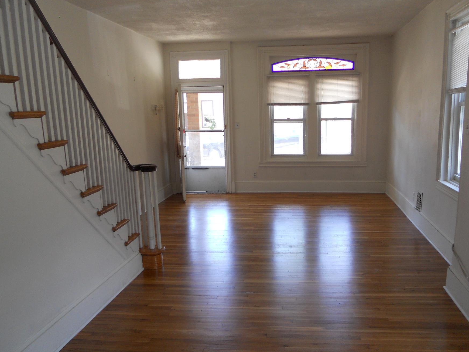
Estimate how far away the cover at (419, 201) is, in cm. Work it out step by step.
Opposite edges: (419, 192), (418, 211)
Physical span: about 25.0 cm
Span in the image = sqrt((419 - 418)^2 + (211 - 192)^2) = 19 px
Focal length: about 430 px
Distance from the camera = focal length * physical span / span in the image = 430 * 25.0 / 19 = 565.8 cm
